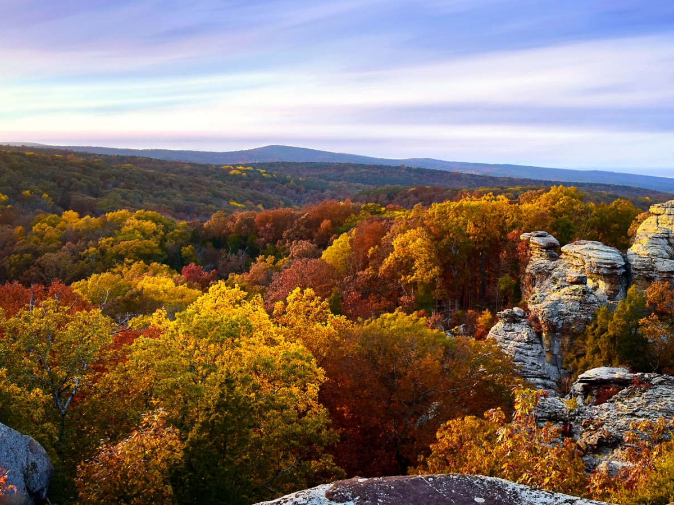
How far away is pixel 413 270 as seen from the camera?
141 feet

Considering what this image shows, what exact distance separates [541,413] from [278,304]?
15309mm

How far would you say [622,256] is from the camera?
1390 inches

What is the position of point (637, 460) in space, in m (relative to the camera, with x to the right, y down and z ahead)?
(8.46, 5.88, 13.83)

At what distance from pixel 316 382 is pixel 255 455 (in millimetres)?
6120

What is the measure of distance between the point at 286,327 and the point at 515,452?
15423mm

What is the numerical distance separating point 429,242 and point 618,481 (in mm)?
30556

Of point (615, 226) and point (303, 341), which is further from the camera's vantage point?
point (615, 226)

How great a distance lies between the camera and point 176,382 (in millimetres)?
16588

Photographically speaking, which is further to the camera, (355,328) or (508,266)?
(508,266)

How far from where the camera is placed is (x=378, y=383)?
22.2 meters

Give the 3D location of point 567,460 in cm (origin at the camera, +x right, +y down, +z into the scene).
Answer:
(589, 534, 1271)

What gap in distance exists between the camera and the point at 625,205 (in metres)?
48.0

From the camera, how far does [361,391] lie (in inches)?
876

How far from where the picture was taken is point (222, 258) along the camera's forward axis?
76.6 metres

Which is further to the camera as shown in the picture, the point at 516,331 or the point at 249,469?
the point at 516,331

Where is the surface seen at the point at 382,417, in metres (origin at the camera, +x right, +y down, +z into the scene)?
(1.98, 7.07, 21.85)

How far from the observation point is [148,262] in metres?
73.4

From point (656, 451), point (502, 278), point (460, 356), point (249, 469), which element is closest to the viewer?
point (656, 451)

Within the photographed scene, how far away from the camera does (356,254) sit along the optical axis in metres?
50.4

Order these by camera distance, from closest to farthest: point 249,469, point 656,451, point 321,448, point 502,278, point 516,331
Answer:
point 656,451
point 249,469
point 321,448
point 516,331
point 502,278

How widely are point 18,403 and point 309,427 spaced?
814 cm

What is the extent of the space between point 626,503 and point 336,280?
3578 cm
